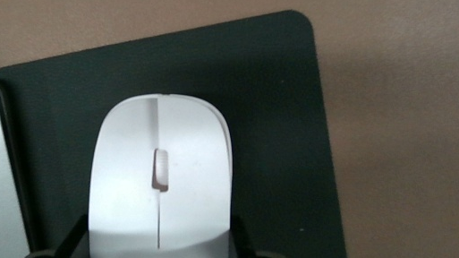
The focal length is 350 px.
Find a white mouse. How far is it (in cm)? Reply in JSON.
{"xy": [160, 176], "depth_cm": 13.1}
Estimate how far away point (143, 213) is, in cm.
13.0
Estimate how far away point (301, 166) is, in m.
0.17
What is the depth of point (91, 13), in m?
0.17
